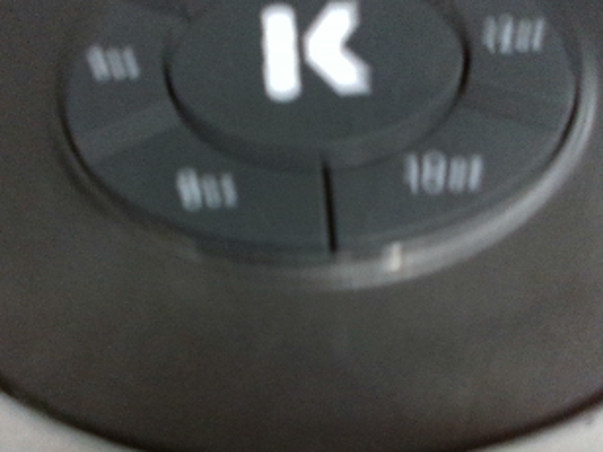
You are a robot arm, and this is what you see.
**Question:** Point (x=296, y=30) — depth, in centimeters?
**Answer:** Depth: 8.3 centimeters.

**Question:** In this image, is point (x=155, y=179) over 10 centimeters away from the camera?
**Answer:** No

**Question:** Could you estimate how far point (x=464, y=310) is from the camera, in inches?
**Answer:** Somewhere near 2.3 inches.

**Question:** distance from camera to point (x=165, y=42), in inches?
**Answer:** It's about 3.2 inches away.

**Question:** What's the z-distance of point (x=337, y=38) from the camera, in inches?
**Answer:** 3.2 inches from the camera.

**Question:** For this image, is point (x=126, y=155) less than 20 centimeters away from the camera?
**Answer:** Yes

